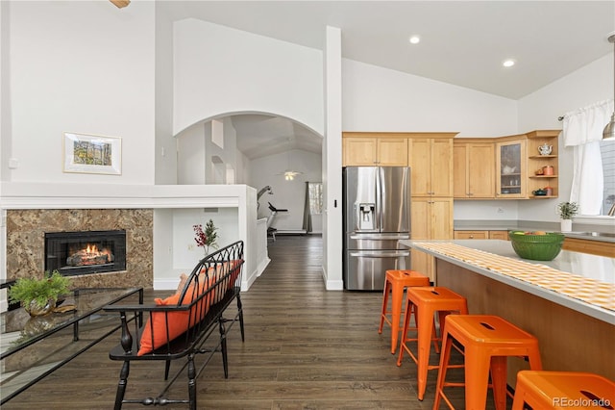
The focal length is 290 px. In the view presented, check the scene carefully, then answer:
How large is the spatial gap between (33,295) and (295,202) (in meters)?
11.0

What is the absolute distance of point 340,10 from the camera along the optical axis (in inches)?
150

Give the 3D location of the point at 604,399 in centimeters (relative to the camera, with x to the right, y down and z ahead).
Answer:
(95, 62, 91)

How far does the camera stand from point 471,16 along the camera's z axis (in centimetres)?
348

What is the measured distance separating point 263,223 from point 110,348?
12.2 feet

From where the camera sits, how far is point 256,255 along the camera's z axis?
16.4 ft

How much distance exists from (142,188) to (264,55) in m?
2.91

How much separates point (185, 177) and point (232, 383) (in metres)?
4.52

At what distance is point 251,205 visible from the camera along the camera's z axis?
4.62m

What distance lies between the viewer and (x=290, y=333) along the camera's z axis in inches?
107

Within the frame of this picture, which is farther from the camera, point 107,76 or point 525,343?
point 107,76

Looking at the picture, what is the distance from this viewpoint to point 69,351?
1.94 m

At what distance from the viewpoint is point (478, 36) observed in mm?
3762

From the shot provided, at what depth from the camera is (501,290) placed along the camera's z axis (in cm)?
189

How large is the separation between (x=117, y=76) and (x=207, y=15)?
1.73 meters

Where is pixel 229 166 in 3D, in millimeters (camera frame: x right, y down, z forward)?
(-2163, -1075, 7926)

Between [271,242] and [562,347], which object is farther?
[271,242]

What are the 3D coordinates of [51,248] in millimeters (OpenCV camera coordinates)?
(-3339, 570, 3740)

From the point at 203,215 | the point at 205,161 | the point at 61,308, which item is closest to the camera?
the point at 61,308

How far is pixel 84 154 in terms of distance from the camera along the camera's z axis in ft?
12.8

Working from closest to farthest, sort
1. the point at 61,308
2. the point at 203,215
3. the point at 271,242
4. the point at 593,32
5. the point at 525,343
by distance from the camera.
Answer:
the point at 525,343 < the point at 61,308 < the point at 593,32 < the point at 203,215 < the point at 271,242

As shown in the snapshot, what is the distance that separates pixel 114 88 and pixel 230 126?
3783 mm

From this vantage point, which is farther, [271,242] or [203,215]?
[271,242]
